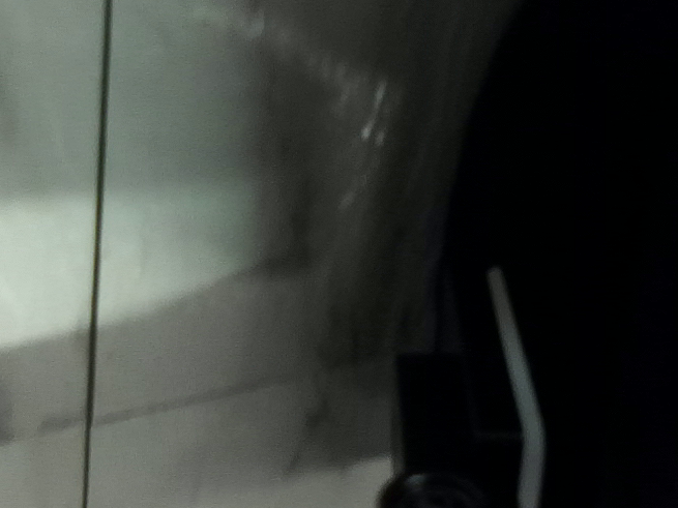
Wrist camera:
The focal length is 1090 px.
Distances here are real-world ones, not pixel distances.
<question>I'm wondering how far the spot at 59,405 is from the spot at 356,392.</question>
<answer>54 mm</answer>
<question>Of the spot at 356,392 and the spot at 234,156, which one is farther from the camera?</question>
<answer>The spot at 356,392</answer>
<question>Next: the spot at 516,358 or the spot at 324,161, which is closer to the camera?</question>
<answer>The spot at 516,358</answer>
